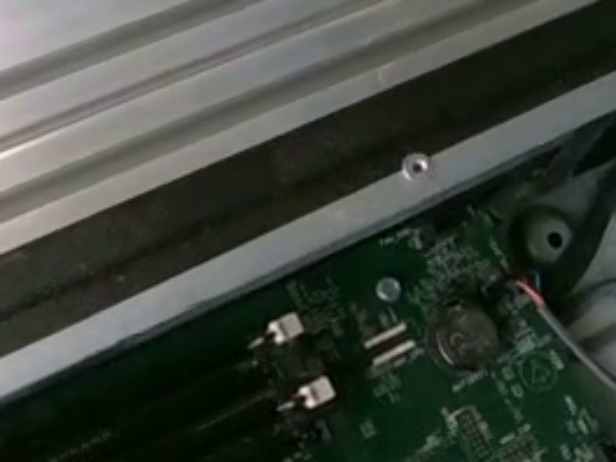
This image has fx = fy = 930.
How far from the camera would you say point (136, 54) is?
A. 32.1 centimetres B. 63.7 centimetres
A
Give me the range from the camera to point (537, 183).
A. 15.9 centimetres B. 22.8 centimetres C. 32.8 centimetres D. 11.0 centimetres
C
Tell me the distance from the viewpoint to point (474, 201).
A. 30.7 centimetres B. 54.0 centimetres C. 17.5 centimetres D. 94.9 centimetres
A
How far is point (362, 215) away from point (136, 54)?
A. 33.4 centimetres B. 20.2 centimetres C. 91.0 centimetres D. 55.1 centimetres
B
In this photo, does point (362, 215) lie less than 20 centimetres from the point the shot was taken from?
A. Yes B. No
A
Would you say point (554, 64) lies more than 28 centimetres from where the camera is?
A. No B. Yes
A
